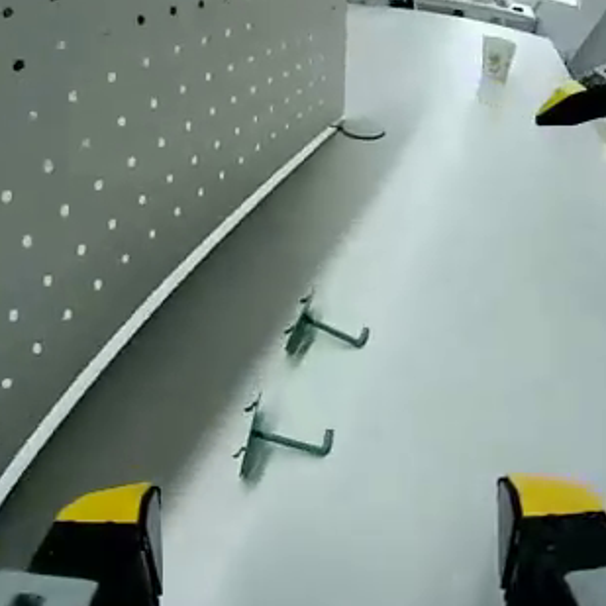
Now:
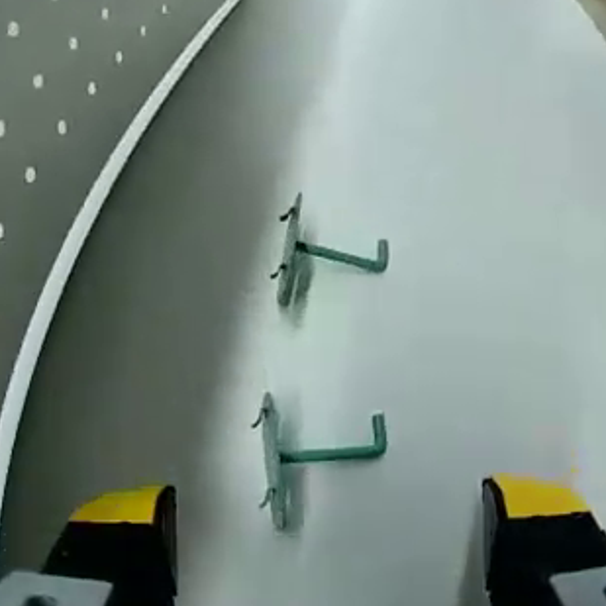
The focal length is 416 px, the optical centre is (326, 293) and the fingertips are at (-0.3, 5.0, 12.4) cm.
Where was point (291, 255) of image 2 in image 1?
[301, 323]
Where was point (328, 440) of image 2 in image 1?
[292, 434]
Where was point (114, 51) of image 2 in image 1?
[184, 177]
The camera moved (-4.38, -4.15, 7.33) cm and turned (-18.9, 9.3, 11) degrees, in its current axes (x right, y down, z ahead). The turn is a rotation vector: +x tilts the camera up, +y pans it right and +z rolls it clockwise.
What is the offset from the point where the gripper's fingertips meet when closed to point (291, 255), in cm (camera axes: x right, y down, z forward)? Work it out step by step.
In image 1: (301, 323)
Lens distortion: small
With the camera's turn undone = (301, 323) rotated by (18.9, -9.3, -11) degrees = (223, 194)
Disparity in x = 223 - 291 = -68 px
Pixels from centre = 223 - 326 = -103 px
Depth = (focal length · move right - pixels from centre · move ahead) / disparity = (416 · (-4.38) - (-103) · 7.33) / (-68) = (-1822.08 - (-754.99)) / (-68) = -1067.09 / (-68) = 15.7 cm
Right of the camera = (x - centre x) · depth / focal length = (291 - 326) · 15.7 / 416 = -1.3 cm
Down from the camera = (y - centre y) · depth / focal length = (255 - 293) · 15.7 / 416 = -1.4 cm
Offset = (right, down, depth) - fingertips = (-1.3, -1.4, 15.7) - (-0.3, 5.0, 12.4) = (-1.0, -6.4, 3.3) cm
Between the fingers? no
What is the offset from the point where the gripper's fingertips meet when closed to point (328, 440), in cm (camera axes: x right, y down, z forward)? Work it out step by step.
In image 1: (292, 434)
Lens distortion: small
With the camera's turn undone = (292, 434) rotated by (18.9, -9.3, -11) degrees = (240, 304)
Disparity in y = 304 - 440 = -136 px
Pixels from centre = 304 - 293 = 11 px
Depth = (focal length · move down - pixels from centre · move ahead) / disparity = (416 · (-4.15) - 11 · 7.33) / (-136) = (-1726.4 - 80.63) / (-136) = -1807.03 / (-136) = 13.3 cm
Right of the camera ≈ 0.1 cm
Down from the camera ≈ 4.9 cm
Offset = (right, down, depth) - fingertips = (0.1, 4.9, 13.3) - (-0.3, 5.0, 12.4) = (0.4, -0.1, 0.9) cm
Between the fingers? maybe
